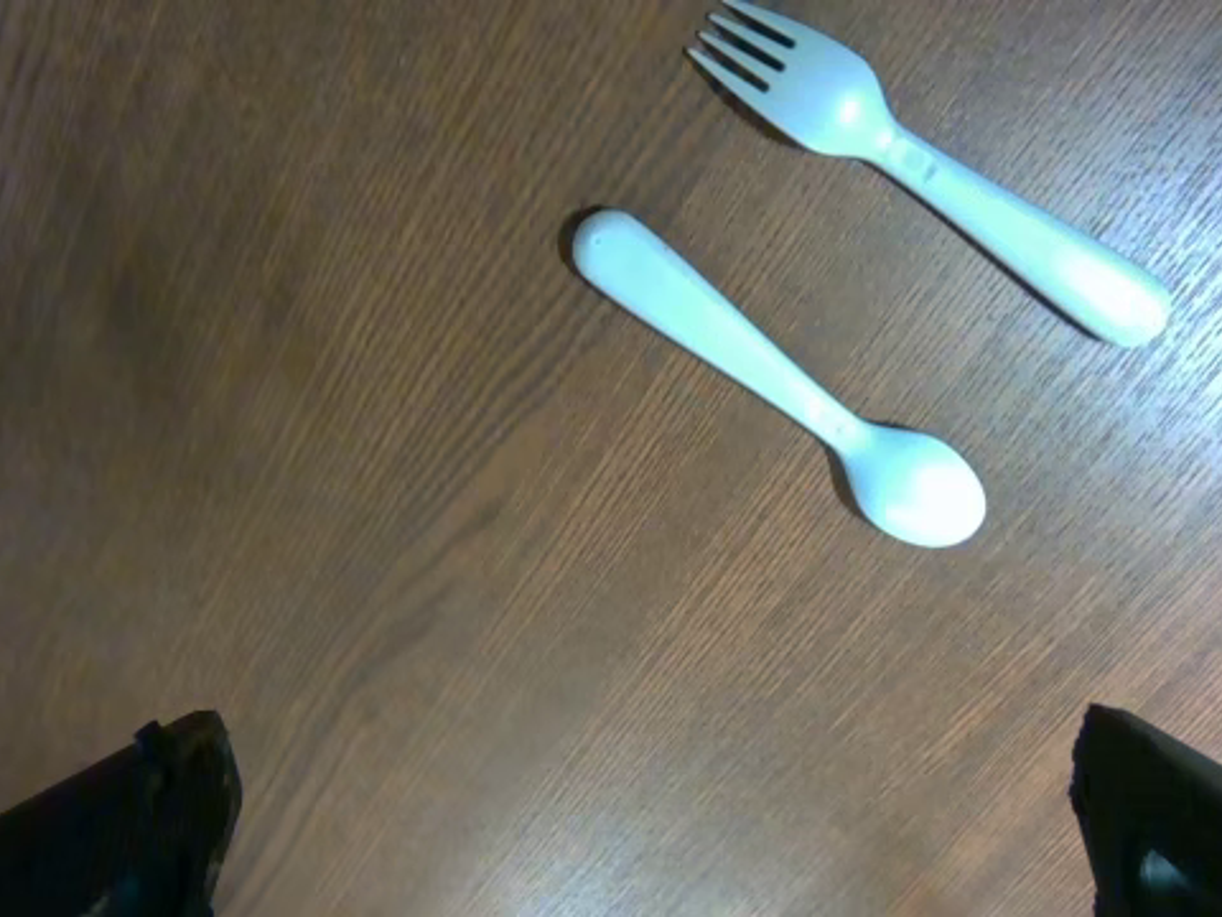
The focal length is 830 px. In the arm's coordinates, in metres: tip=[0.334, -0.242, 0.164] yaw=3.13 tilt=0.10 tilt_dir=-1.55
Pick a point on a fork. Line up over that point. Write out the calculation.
Fork: pixel (808, 85)
Spot straight below the gripper: (639, 386)
Error right in the image ≈ 0.044 m
Error up in the image ≈ 0.087 m
Image right, in the arm's axes = (cos(yaw), sin(yaw)) = (cos(3.13), sin(3.13)) = (-1.000, 0.012)
Image up, in the arm's axes = (-sin(yaw), cos(yaw)) = (-0.012, -1.000)
Move = error right × image right + error up × image up = 0.044 × (-1.000, 0.012) + 0.087 × (-0.012, -1.000) = (-0.045, -0.086) m
Target = tip + move = (0.334, -0.242) + (-0.045, -0.086) = (0.289, -0.328) m
Distance to move = √((-0.045)² + (-0.086)²) = 0.097 m
Lined up before the move (within 0.02 m)? 0.097 ≥ 0.02, so no
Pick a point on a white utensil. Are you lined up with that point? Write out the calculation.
White utensil: pixel (915, 485)
Spot straight below the gripper: (639, 386)
Error right in the image ≈ 0.086 m
Error up in the image ≈ -0.029 m
Image right, in the arm's axes = (cos(yaw), sin(yaw)) = (cos(3.13), sin(3.13)) = (-1.000, 0.012)
Image up, in the arm's axes = (-sin(yaw), cos(yaw)) = (-0.012, -1.000)
Move = error right × image right + error up × image up = 0.086 × (-1.000, 0.012) + (-0.029) × (-0.012, -1.000) = (-0.086, 0.030) m
Target = tip + move = (0.334, -0.242) + (-0.086, 0.030) = (0.248, -0.212) m
Distance to move = √((-0.086)² + 0.030²) = 0.091 m
Lined up (within 0.02 m)? 0.091 ≥ 0.02, so no
